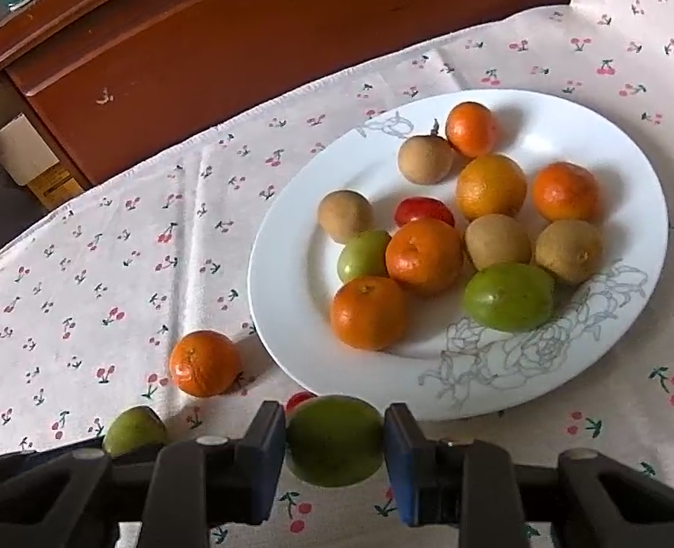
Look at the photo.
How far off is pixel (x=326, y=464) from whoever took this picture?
~13.1 centimeters
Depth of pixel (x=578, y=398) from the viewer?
~19.5 centimeters
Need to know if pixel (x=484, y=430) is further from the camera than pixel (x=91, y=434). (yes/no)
No
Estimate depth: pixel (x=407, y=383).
~21.7 centimeters
